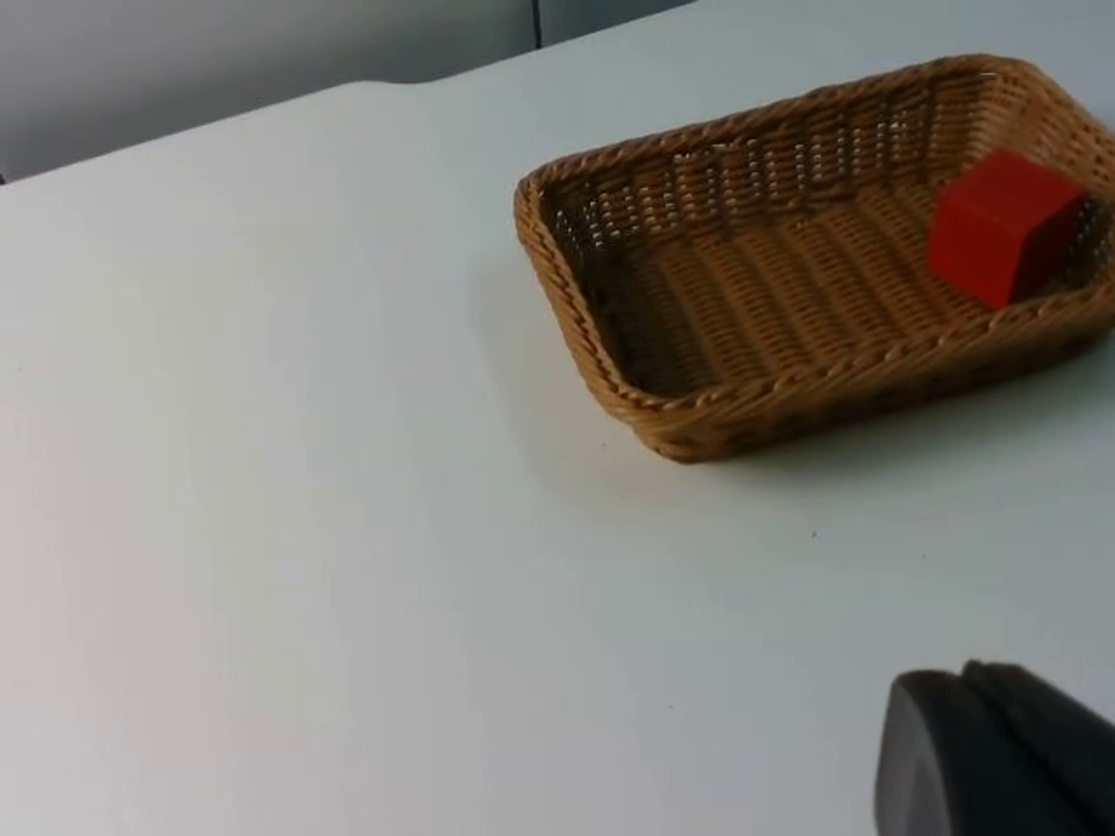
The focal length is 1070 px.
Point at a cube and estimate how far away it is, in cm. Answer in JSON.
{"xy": [1007, 216], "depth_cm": 52.8}
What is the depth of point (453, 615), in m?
0.46
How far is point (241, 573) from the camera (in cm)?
48.8
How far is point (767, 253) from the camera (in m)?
0.59
